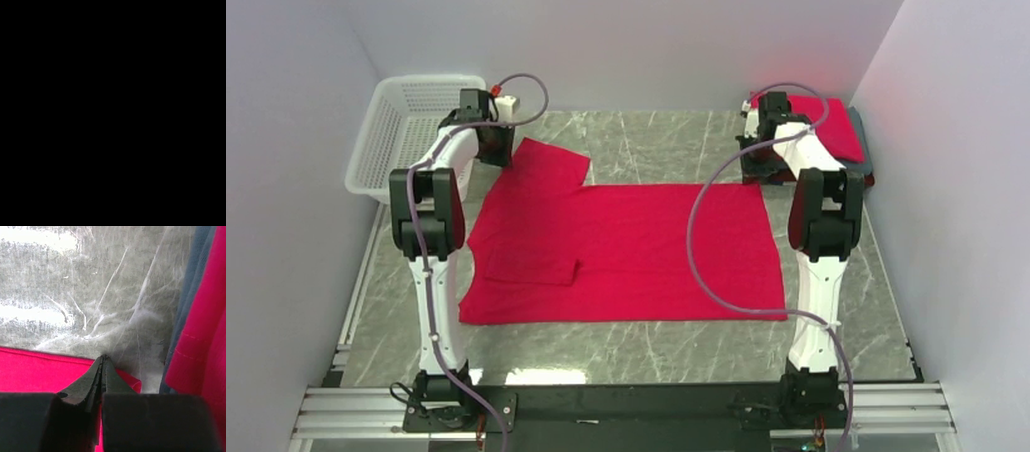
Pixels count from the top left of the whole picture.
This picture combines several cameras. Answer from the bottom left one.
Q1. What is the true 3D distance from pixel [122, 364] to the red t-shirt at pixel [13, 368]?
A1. About 9.7 cm

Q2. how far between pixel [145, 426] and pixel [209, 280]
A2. About 4.8 cm

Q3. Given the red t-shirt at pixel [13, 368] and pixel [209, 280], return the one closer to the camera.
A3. Pixel [209, 280]

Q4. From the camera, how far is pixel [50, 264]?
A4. About 12.1 cm

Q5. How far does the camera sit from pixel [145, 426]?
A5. About 3.0 cm

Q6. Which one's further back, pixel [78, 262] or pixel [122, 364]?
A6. Pixel [122, 364]

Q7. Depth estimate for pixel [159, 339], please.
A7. About 13.9 cm

